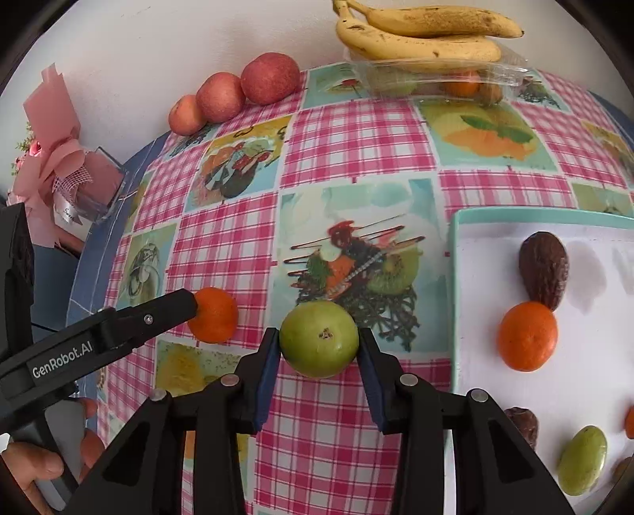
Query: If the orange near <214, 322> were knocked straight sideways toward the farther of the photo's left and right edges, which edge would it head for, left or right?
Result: right
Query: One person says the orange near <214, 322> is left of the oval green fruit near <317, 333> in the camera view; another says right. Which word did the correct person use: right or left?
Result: left
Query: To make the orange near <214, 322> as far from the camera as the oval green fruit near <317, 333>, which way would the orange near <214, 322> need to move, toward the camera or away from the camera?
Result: toward the camera
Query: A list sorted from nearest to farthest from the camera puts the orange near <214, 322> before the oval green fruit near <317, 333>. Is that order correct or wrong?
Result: wrong
